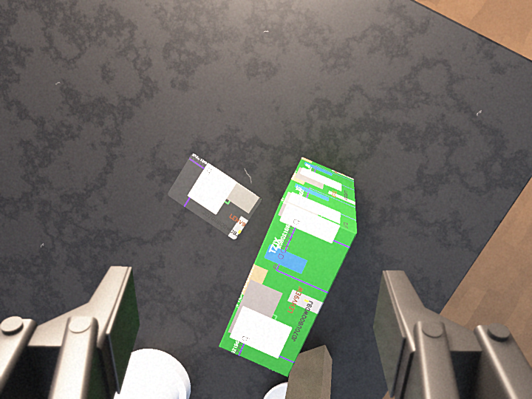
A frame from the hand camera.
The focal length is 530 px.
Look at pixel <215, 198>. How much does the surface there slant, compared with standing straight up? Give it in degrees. 90
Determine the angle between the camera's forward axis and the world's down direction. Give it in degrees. 16
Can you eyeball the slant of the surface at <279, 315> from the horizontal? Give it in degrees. 0
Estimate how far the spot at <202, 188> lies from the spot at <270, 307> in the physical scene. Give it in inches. 8.1
